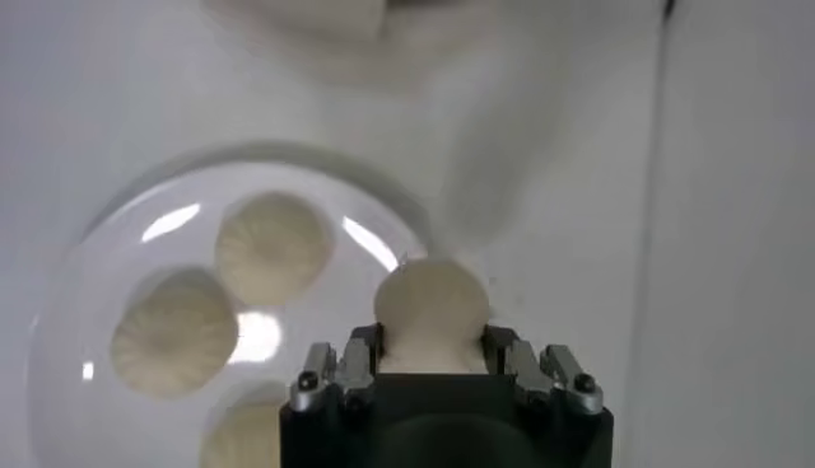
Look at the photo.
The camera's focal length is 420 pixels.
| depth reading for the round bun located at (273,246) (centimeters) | 38.5 |
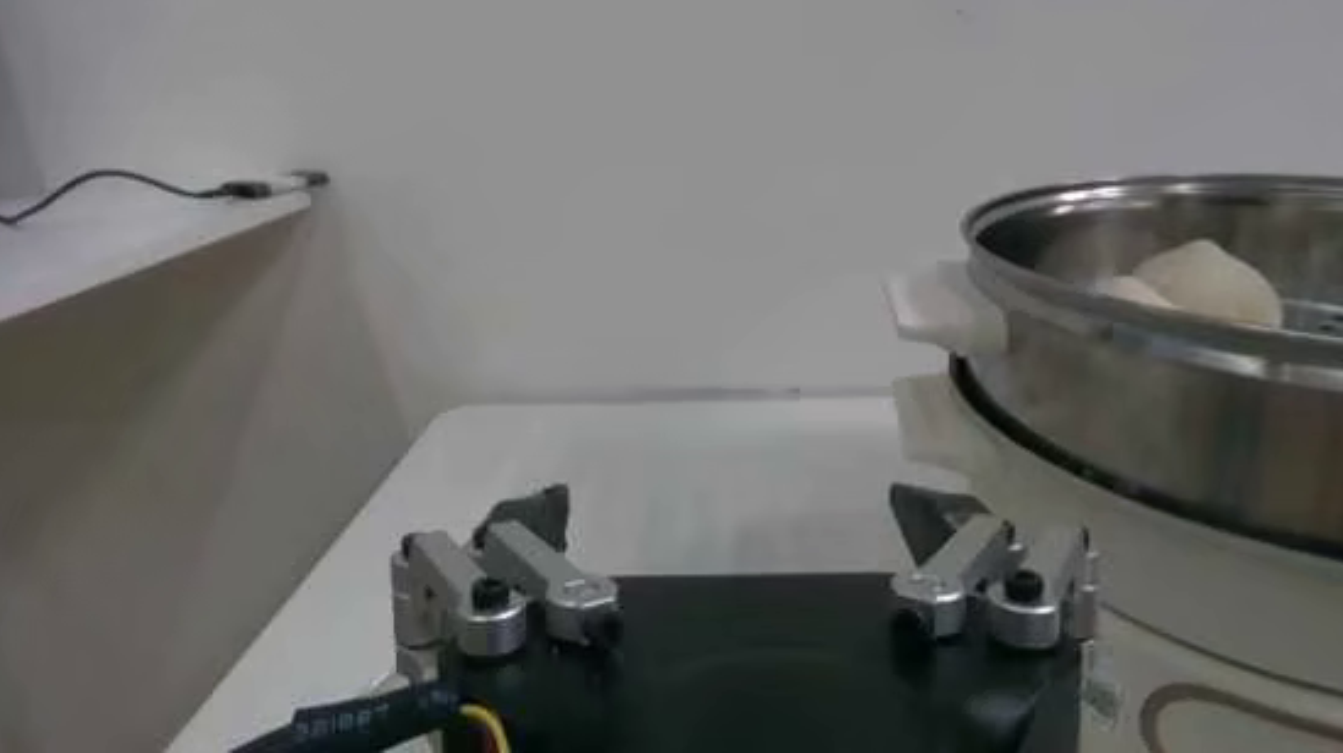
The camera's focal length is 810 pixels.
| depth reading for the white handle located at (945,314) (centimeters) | 34.5 |
